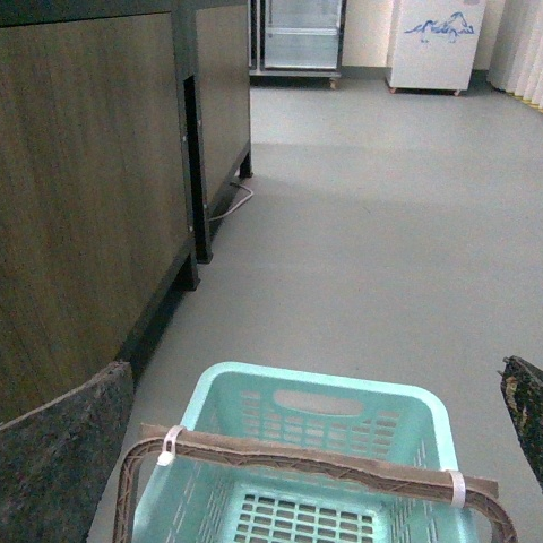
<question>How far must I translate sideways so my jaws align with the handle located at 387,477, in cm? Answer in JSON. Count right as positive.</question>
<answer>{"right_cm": 7.2}</answer>
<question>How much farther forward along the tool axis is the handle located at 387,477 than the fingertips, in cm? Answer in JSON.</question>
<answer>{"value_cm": 11.7}</answer>
